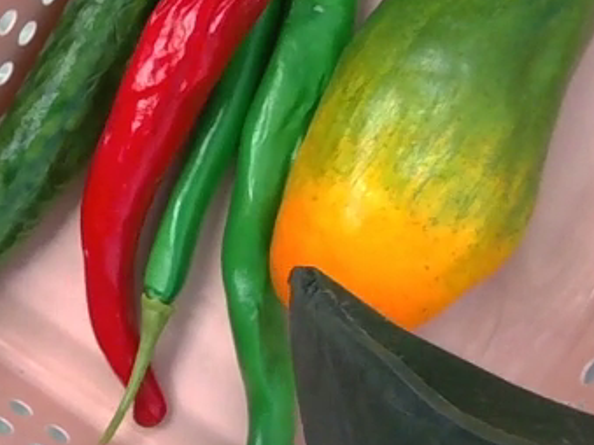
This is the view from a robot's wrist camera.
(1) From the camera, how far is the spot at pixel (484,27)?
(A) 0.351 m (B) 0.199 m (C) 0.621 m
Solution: (B)
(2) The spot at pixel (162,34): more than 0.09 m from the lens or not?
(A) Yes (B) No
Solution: (A)
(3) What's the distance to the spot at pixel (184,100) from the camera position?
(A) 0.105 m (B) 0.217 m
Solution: (B)
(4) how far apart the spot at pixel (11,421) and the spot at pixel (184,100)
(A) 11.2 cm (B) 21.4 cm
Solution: (A)
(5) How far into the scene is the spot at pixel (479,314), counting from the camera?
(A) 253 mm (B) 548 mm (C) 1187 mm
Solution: (A)
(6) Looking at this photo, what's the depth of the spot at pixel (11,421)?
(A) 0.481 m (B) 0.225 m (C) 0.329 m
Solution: (B)
